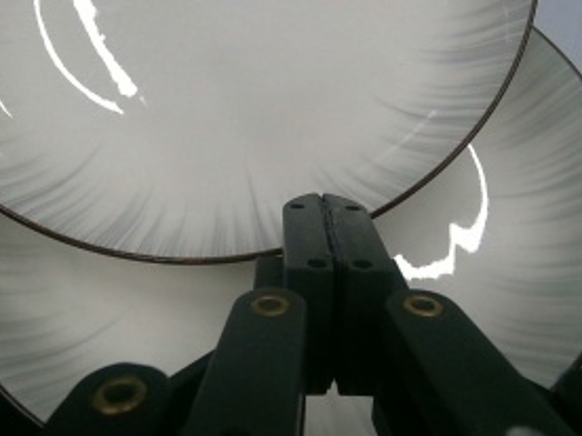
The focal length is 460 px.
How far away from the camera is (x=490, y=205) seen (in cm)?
14.9

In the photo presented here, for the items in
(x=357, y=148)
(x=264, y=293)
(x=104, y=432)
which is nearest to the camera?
(x=104, y=432)

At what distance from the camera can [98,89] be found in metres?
0.15

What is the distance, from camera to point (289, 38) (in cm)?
16.3

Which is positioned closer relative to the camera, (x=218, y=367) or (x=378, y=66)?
(x=218, y=367)

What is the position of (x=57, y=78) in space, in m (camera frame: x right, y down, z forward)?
(-0.077, -0.046, 0.150)

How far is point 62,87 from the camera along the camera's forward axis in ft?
0.49

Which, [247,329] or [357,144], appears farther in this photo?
[357,144]

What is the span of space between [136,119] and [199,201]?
0.130 ft

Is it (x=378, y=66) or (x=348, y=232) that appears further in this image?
(x=378, y=66)

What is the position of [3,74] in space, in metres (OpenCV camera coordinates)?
(-0.089, -0.045, 0.141)

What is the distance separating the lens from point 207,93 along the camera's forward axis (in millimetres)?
160

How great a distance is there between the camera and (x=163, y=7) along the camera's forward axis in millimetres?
159

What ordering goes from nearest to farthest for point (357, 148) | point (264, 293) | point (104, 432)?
point (104, 432) → point (264, 293) → point (357, 148)

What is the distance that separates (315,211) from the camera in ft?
0.33

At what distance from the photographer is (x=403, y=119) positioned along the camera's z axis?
142 millimetres

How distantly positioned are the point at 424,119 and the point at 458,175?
2.6cm

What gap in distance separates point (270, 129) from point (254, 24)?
0.133 ft

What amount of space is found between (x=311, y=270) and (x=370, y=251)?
0.039 feet

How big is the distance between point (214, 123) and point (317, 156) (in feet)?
0.13

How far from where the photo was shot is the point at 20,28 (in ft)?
0.48

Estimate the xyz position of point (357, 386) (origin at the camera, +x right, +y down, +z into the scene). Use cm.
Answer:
(1.1, 2.9, 7.9)

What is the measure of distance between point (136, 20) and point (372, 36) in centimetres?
8.1
